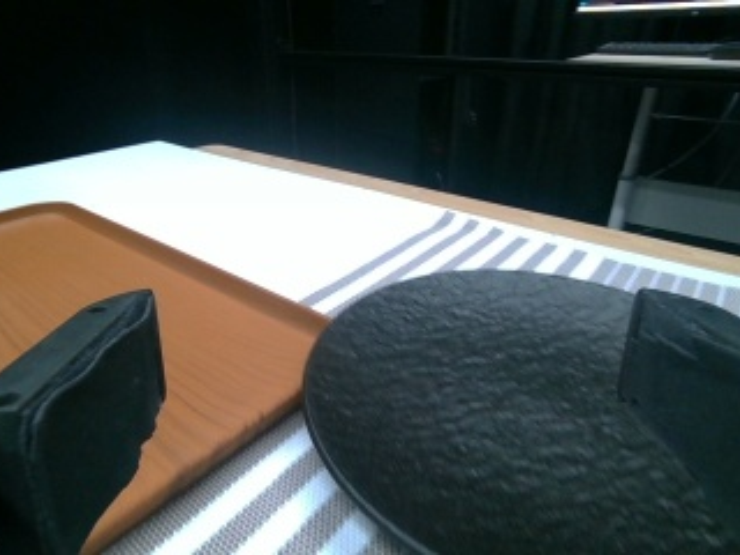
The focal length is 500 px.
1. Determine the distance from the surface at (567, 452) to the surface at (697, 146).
The distance is about 1.61m.
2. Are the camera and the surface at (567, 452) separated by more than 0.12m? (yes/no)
yes
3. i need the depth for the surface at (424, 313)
Roughly 0.28m from the viewpoint.
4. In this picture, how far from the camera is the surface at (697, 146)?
1.49m from the camera.
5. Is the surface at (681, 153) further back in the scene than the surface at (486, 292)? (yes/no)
yes
